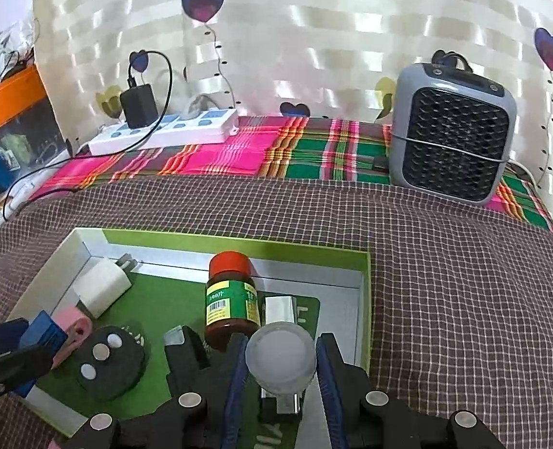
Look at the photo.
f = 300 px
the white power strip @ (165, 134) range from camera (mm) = 398
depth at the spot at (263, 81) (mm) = 419
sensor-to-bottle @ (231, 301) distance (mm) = 152
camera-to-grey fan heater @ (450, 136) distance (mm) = 220
